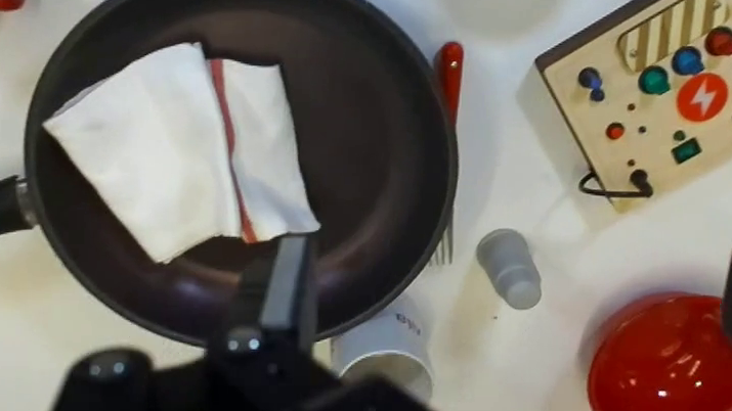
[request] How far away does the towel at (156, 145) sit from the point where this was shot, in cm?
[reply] The camera is 55.9 cm from the towel at (156, 145).
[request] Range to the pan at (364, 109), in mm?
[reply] Close to 585 mm.
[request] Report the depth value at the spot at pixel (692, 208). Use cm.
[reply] The spot at pixel (692, 208) sits about 63.6 cm away.
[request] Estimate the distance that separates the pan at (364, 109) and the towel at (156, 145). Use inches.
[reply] Just about 6.3 in.
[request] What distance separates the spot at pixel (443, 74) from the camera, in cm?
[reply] It's 56.2 cm away.
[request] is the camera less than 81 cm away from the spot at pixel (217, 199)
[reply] Yes.
